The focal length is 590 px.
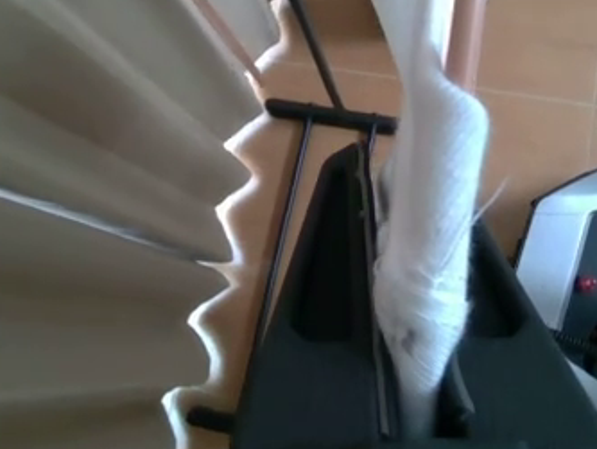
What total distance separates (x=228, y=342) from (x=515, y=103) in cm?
88.4

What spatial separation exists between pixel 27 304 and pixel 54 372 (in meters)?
0.123

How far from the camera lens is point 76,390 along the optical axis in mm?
908

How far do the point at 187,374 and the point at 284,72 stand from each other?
770 millimetres

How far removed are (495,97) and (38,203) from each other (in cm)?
104.8

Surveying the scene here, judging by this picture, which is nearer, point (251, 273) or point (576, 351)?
point (576, 351)

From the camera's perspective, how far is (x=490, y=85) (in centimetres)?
136.5

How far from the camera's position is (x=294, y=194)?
1.415 metres

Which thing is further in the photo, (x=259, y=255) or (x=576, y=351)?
(x=259, y=255)

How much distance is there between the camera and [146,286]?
110.1 centimetres

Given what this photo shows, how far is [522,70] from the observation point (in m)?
1.360

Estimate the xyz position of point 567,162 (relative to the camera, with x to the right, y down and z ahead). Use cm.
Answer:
(62.0, -14.2, 129.7)

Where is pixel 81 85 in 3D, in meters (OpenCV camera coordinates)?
(-0.285, -0.184, 0.783)

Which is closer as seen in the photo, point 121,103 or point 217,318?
point 121,103

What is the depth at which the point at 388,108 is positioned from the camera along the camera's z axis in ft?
4.595

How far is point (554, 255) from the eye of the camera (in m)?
1.021

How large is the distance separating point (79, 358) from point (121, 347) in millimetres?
131

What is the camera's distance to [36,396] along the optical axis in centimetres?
81.8

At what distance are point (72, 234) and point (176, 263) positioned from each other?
362 mm

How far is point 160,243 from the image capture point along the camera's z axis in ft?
3.532

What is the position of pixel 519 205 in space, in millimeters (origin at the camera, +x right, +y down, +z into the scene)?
(506, -43, 1306)
